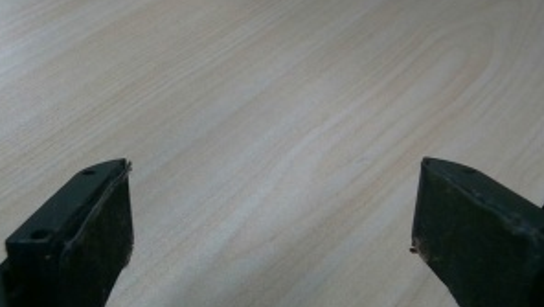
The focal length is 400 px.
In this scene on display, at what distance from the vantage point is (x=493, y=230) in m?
0.074

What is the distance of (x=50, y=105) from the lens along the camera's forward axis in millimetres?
159

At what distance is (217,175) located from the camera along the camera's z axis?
14.9 centimetres

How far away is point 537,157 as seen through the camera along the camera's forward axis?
0.166 meters

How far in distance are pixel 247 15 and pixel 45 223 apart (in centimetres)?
15.7

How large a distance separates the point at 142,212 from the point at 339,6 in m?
0.142

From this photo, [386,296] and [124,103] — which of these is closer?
[386,296]

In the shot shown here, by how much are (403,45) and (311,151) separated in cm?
7.9

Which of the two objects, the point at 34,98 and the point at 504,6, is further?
the point at 504,6

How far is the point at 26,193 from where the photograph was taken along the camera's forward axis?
5.44 inches

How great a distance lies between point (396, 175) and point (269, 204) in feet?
0.166

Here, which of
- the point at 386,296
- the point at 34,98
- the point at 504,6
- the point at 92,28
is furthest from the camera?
the point at 504,6

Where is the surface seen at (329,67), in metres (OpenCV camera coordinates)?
(0.026, -0.039, 0.183)

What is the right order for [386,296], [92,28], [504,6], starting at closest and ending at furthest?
[386,296]
[92,28]
[504,6]

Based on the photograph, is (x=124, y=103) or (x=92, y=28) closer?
(x=124, y=103)

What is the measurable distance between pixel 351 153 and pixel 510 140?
0.066m

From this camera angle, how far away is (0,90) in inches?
6.36

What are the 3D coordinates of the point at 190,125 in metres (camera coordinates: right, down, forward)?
(-0.033, -0.011, 0.160)

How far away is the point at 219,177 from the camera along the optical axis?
149mm

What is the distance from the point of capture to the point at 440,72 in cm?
18.7

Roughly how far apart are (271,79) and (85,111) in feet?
0.262

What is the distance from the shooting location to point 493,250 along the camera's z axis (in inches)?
2.91

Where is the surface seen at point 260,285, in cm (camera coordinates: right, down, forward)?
(-0.4, 4.3, 12.9)
